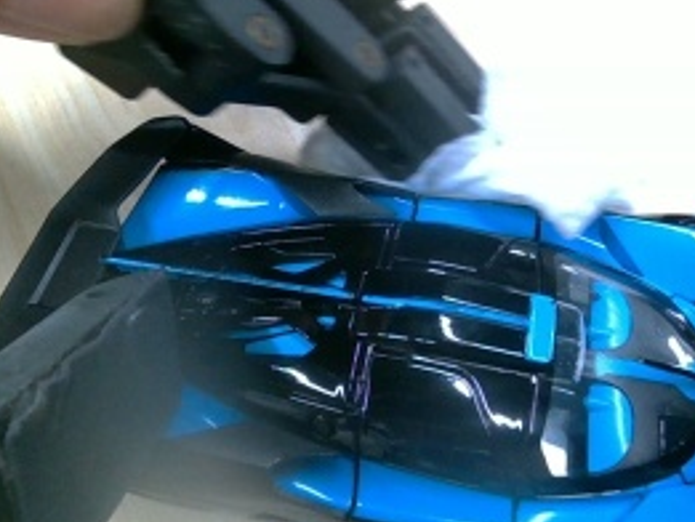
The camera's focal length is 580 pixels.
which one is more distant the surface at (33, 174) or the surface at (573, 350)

the surface at (33, 174)

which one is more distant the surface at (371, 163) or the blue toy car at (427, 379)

the surface at (371, 163)

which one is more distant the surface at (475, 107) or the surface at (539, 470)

the surface at (475, 107)

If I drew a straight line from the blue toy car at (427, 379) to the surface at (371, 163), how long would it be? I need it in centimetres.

5.1 cm

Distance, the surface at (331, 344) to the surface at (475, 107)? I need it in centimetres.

6.2 cm

